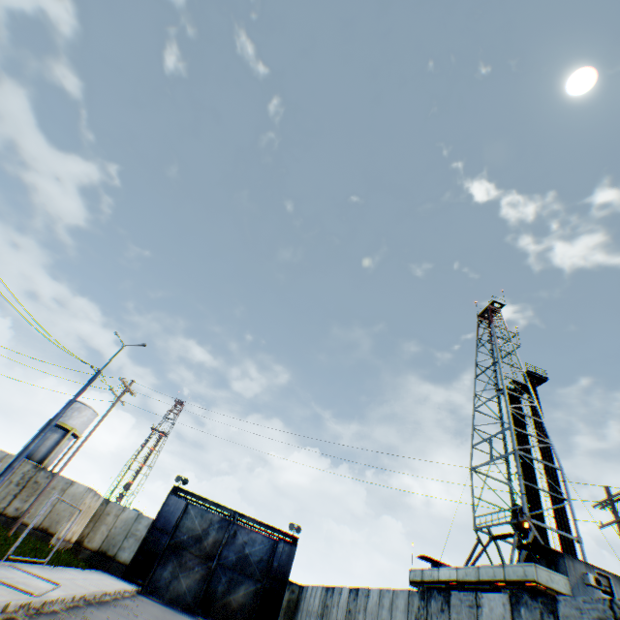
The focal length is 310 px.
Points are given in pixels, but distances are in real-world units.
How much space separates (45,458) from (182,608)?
1079 inches

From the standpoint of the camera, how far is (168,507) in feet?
79.9

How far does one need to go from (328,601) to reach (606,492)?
1490 centimetres

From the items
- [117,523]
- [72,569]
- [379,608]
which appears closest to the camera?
[379,608]

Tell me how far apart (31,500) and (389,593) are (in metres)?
22.8

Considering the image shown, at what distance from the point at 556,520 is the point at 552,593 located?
1013 centimetres

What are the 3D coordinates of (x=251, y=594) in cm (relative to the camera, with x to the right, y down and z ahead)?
(-423, 2054, 2239)

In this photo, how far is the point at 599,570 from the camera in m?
16.6

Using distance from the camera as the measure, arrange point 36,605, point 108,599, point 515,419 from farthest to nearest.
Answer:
1. point 515,419
2. point 108,599
3. point 36,605

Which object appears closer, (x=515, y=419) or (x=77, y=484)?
(x=77, y=484)

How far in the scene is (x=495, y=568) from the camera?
706 inches

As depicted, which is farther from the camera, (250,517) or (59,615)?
(250,517)

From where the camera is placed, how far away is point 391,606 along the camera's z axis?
37.3 ft

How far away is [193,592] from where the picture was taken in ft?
71.3

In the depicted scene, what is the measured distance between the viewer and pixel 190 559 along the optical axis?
22.8m

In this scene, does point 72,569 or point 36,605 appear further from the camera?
point 72,569

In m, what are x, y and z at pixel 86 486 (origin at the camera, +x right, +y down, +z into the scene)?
(-15.36, 12.16, 21.33)

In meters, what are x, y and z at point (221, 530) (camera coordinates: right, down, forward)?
(-6.95, 17.28, 24.31)

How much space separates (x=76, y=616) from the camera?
29.5ft

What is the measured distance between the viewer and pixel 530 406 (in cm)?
2958

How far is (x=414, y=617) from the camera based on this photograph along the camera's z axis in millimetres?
10008

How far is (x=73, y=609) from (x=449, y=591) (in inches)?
450

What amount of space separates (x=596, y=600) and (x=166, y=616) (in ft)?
60.9
